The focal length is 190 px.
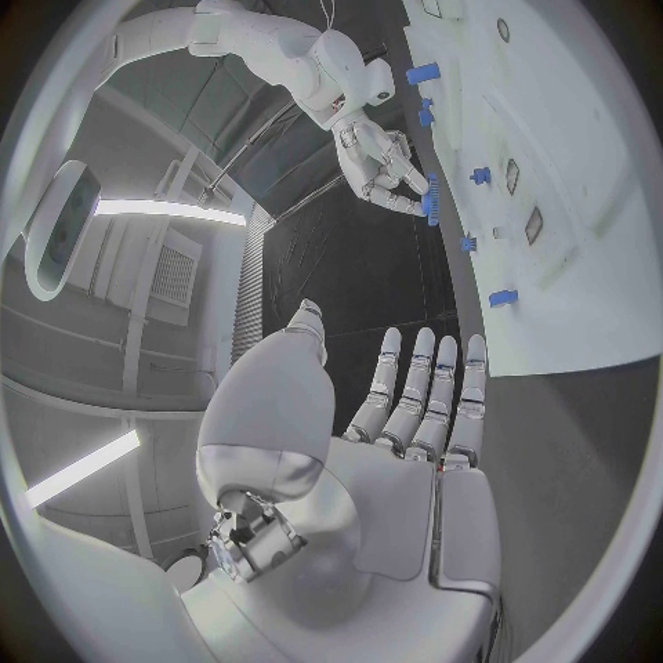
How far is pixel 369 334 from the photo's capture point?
0.914 m

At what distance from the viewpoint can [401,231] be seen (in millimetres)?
824

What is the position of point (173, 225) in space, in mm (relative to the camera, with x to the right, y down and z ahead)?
(-2089, -1136, 1764)

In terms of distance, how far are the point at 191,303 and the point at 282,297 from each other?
5.341 feet

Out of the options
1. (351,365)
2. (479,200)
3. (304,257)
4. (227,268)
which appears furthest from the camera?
(227,268)

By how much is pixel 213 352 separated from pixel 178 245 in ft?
4.076

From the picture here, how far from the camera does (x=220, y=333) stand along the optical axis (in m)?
1.964

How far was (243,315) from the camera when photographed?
1794 millimetres

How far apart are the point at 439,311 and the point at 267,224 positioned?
1630mm

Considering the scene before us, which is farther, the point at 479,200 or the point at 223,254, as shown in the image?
the point at 223,254

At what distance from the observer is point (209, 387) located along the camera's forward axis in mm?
2084

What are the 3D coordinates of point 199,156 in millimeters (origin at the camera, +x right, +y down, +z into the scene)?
(-1843, -1962, 1743)

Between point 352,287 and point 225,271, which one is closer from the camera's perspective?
point 352,287

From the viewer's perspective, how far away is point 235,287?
1.940 m

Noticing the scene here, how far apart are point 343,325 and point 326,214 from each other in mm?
601

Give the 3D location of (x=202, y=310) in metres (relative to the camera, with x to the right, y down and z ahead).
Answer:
(-1.639, -0.241, 2.009)

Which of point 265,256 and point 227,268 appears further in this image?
point 227,268

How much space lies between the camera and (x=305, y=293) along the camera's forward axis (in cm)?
118.4

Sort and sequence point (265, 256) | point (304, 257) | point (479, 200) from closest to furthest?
point (479, 200) < point (304, 257) < point (265, 256)

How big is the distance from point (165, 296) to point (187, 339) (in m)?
0.535

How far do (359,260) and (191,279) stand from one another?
2.249 meters

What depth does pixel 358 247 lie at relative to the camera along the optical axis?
0.972 m

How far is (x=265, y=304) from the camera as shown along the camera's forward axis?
1.485 m
